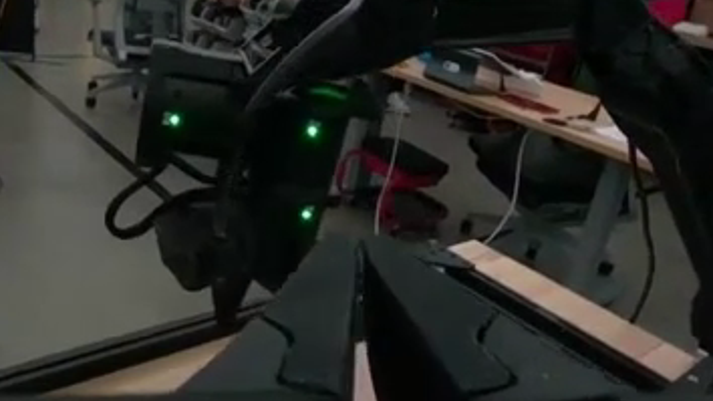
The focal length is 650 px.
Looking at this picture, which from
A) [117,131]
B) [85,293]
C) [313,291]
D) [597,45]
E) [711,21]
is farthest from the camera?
[711,21]

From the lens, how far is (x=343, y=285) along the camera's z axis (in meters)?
0.09

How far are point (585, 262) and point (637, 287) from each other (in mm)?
574

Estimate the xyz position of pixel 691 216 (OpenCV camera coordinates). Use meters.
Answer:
(0.257, 0.011, 0.526)

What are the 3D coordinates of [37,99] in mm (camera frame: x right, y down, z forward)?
(-1949, -613, 3791)

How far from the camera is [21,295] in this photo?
2052mm

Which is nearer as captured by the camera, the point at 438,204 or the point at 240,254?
the point at 240,254

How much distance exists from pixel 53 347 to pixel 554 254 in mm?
2068

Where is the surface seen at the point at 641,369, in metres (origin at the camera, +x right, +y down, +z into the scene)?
(0.306, 0.181, 0.744)

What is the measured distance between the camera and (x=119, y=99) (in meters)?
4.00

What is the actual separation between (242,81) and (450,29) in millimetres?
133

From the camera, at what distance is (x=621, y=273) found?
311.0 cm

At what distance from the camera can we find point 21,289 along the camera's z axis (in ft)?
6.80

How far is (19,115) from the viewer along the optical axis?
3489 mm

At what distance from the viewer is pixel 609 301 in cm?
283.1

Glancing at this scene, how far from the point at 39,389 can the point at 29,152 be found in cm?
288.4

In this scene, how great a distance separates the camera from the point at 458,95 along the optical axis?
93.28 inches

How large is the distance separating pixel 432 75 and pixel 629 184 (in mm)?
847

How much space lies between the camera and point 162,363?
613mm

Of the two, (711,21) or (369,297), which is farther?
(711,21)

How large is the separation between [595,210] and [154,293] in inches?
64.44

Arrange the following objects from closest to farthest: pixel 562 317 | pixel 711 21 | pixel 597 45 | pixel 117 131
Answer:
1. pixel 597 45
2. pixel 562 317
3. pixel 117 131
4. pixel 711 21
